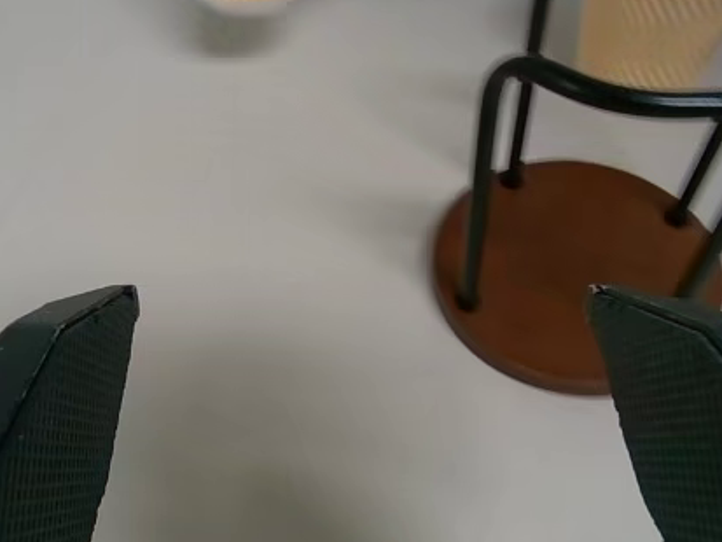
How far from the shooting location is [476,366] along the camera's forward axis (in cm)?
25.4

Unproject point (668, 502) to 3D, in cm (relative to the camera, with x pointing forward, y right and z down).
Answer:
(8.6, 3.6, 2.8)

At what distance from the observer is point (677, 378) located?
0.085 m

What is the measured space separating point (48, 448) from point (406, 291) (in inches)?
8.33

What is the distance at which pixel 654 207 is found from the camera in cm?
28.0

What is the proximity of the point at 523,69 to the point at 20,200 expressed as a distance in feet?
0.823

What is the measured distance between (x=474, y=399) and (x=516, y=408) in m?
0.014

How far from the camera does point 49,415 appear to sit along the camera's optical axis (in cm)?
6.8

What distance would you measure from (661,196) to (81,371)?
25.8 cm

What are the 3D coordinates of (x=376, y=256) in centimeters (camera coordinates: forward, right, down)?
(28.3, 0.6, -0.6)

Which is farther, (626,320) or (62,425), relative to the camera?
(626,320)

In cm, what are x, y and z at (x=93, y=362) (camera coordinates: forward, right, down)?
(8.3, -3.3, 1.1)

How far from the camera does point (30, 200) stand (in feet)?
1.027

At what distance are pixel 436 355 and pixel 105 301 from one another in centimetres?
17.9

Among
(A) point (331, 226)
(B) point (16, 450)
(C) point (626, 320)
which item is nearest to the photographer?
(B) point (16, 450)

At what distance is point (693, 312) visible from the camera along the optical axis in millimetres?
88

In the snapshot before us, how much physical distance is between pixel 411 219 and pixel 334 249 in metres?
0.035

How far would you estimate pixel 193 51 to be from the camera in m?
0.367

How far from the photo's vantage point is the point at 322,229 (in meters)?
0.292

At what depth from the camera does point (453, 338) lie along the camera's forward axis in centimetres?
26.1

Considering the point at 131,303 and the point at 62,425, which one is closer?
the point at 62,425

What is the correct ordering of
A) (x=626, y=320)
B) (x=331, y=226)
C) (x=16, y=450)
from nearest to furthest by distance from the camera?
(x=16, y=450) < (x=626, y=320) < (x=331, y=226)
